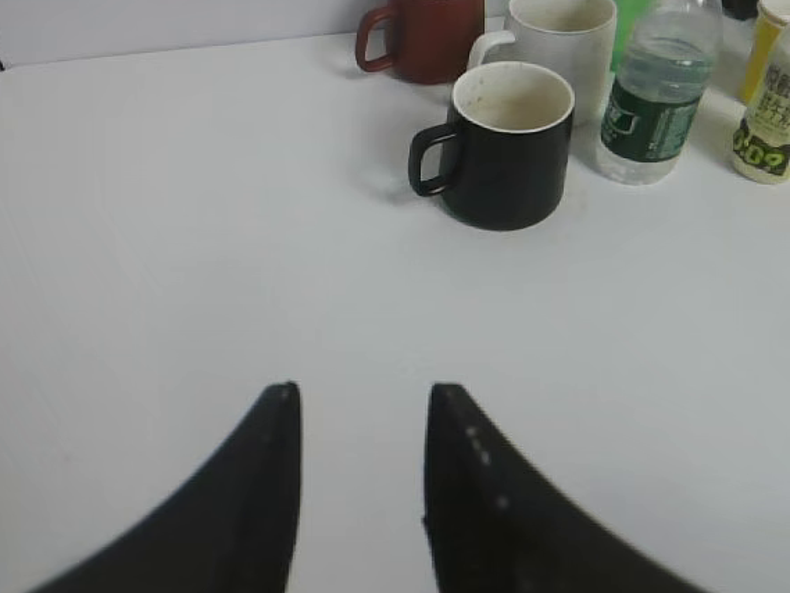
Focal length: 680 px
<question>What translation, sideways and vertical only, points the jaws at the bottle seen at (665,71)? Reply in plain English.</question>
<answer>Needs 0.203 metres to the right and 0.023 metres up to point at the bottle seen at (665,71).</answer>
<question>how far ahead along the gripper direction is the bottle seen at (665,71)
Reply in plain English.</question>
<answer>Estimated 0.363 metres.</answer>
